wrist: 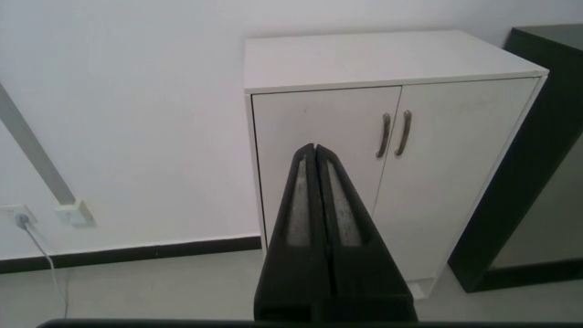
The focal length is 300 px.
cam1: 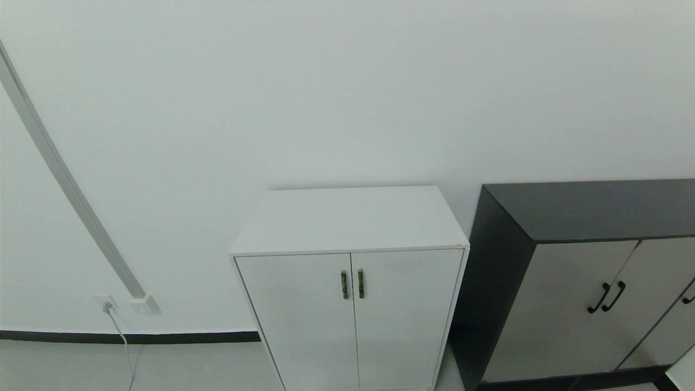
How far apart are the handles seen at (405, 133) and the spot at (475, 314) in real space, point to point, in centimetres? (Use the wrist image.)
approx 71.0 centimeters

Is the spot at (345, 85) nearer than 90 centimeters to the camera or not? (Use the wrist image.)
yep

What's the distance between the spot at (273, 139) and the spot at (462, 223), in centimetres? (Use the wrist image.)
They're about 48.3 centimeters apart.

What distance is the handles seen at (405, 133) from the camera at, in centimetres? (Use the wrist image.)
Estimated at 48.7 centimeters.

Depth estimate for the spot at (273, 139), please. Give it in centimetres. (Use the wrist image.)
About 45.4 centimeters from the camera.

